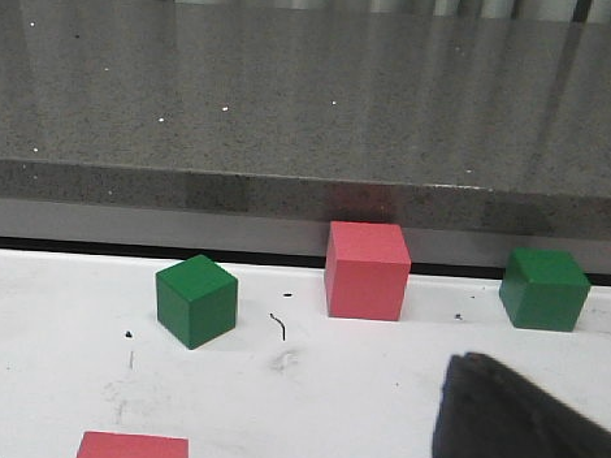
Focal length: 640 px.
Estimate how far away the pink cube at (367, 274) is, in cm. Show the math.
True size ≈ 8.0 cm
Edges: (365, 317), (370, 224)
Size in the image = √((370 - 365)² + (317 - 224)²) = 93 px
Depth = focal length · true size / size in the image = 640 · 8.0 / 93 = 55.1 cm
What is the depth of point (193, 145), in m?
0.599
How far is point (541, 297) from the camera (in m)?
0.516
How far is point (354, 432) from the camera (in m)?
0.435
